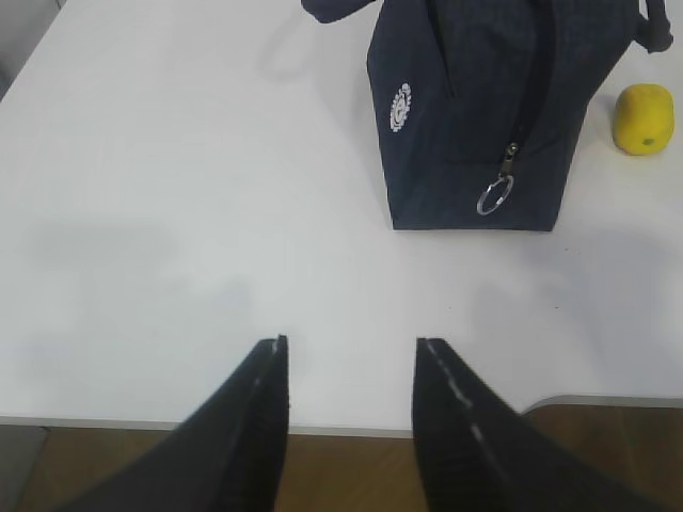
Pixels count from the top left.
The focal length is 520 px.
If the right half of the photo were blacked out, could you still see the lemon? No
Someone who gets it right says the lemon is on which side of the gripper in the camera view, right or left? Right
